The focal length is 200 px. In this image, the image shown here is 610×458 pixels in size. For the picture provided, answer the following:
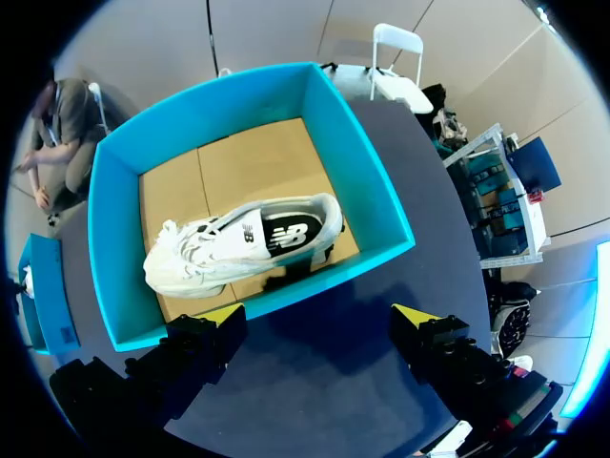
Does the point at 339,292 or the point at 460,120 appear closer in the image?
the point at 339,292

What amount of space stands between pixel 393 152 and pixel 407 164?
0.042 metres

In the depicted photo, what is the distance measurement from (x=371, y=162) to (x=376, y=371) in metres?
0.348

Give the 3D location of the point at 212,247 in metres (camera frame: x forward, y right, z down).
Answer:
(0.200, -0.118, 0.014)

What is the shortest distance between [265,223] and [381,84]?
4.004ft

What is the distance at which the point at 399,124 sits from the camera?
1.357 feet

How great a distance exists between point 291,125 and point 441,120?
4.770 ft

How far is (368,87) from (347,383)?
84.11 inches

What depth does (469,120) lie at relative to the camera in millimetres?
1423

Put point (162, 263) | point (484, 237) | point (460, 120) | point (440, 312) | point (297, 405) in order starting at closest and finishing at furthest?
1. point (162, 263)
2. point (297, 405)
3. point (440, 312)
4. point (484, 237)
5. point (460, 120)

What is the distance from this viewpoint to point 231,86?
0.693 feet

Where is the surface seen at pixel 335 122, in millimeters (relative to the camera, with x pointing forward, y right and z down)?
(244, 24, -153)

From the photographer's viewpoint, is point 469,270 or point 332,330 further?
point 469,270

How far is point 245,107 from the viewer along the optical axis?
26.7 cm

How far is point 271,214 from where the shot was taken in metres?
0.248

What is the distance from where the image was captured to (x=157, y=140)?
224mm

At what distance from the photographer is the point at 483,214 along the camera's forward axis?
37.85 inches

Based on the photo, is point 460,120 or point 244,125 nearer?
point 244,125

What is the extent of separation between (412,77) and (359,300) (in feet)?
7.714

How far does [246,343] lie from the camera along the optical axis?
0.269m

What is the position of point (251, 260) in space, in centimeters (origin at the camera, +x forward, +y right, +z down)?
(18.8, -6.6, 2.5)

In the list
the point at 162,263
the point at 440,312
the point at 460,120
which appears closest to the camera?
the point at 162,263

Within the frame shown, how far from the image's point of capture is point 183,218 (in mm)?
277
